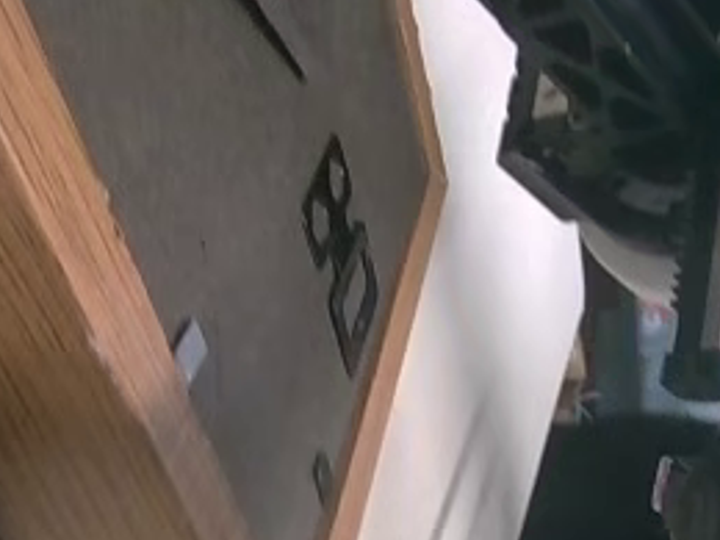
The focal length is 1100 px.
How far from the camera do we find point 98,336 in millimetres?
81

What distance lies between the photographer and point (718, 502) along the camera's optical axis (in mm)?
93

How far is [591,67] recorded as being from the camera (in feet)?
0.528

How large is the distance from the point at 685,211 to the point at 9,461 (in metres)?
0.132

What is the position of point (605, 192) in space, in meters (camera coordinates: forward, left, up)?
(0.193, -0.041, 0.012)

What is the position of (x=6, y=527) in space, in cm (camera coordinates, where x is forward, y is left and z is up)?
(9.7, 3.3, -2.4)

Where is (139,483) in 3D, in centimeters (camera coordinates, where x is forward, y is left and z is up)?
(9.1, 1.9, -1.8)

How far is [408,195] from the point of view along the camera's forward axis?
203mm

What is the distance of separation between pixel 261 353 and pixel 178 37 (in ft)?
0.115

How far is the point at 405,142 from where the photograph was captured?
0.664 feet

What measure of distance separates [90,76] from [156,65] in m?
0.014

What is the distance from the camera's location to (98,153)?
3.38 inches

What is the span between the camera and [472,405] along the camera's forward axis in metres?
0.309

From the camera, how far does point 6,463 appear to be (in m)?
0.092

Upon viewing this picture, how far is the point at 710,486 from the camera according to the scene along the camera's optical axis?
0.313ft
